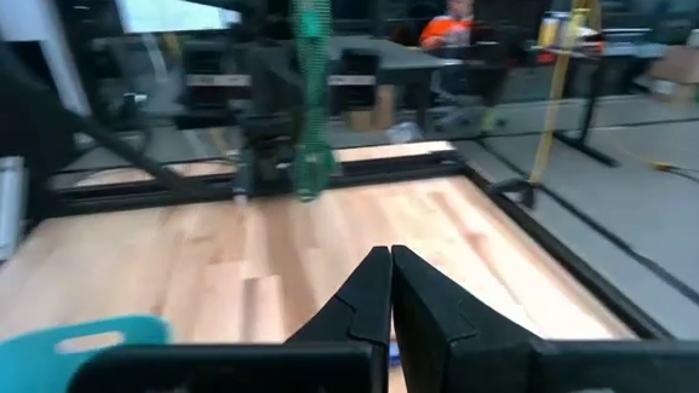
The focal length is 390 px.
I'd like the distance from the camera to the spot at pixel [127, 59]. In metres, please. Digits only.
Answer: 2.9
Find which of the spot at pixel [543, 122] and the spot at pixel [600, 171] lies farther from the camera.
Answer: spot at pixel [543, 122]
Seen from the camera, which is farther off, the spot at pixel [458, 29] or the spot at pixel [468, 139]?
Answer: spot at pixel [468, 139]
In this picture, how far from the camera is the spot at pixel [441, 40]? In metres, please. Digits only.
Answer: 2.9
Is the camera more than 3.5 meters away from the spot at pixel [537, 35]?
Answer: No.
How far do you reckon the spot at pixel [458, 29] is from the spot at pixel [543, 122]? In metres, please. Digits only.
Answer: 1.3
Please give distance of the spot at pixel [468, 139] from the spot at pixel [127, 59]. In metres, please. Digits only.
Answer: 2.7
